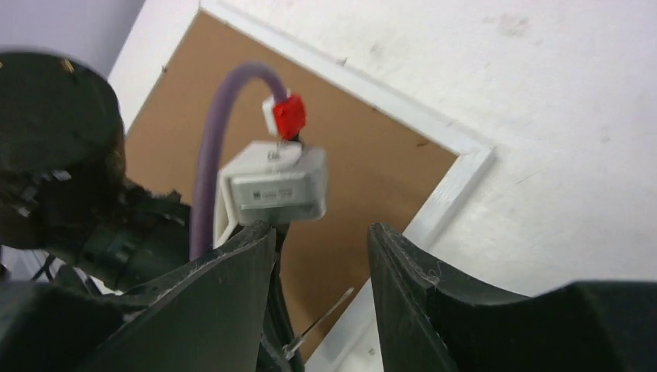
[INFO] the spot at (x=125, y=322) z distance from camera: 4 centimeters
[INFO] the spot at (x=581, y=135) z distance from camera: 24 centimeters
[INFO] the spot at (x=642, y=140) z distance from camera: 22 centimeters
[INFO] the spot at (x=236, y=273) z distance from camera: 9 centimeters
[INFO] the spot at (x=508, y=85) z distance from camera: 27 centimeters
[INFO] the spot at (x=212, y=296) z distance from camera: 7 centimeters
